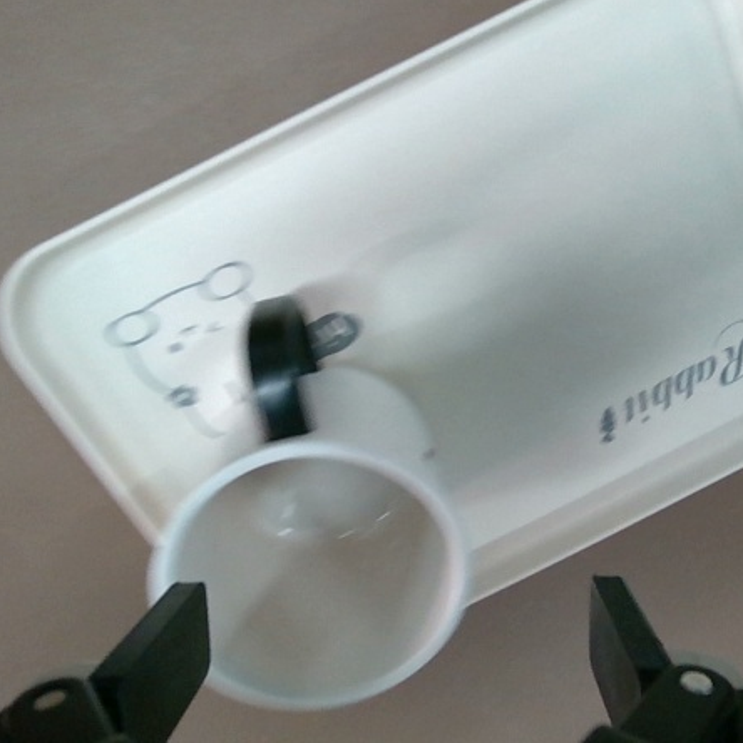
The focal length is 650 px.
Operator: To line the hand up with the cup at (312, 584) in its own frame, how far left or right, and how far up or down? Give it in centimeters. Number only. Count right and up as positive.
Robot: [-4.3, -4.2]
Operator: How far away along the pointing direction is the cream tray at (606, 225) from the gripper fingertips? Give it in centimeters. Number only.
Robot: 11.3
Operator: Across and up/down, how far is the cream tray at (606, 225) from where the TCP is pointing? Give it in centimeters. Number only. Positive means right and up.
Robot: [7.7, 10.4]
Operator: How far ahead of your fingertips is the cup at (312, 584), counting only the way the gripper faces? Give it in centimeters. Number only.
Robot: 9.5
